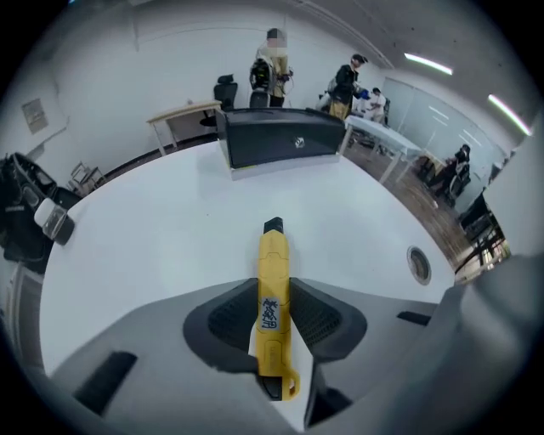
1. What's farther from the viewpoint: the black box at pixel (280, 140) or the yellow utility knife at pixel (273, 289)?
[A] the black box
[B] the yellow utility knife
[A]
